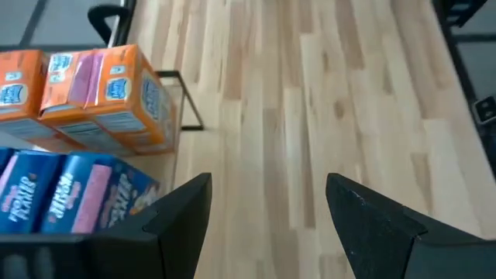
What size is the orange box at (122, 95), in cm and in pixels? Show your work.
Physical span ≈ 12.2 cm
Edge pixels: (101, 62), (160, 153)
Span in pixels = √((160 - 101)² + (153 - 62)²) = 108 px
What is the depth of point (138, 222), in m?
0.064
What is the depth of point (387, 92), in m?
0.511
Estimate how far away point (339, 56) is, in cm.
54.9
